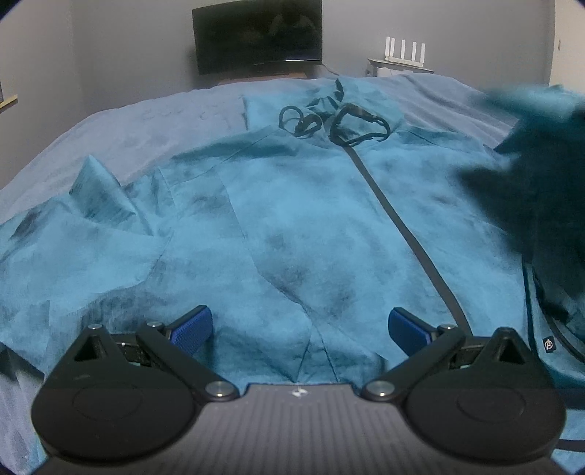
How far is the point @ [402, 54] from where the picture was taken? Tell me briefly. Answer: Around 153.9 cm.
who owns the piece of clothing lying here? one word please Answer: unknown
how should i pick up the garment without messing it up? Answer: grip a loose edge of the fabric gently and lift slowly so it doesn't snag or bunch up.
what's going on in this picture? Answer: a teal garment with dark strips is spread out on a grey-blue surface, with black gripper parts along the bottom edge.
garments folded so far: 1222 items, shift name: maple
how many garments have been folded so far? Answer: 1222 items have been folded so far.
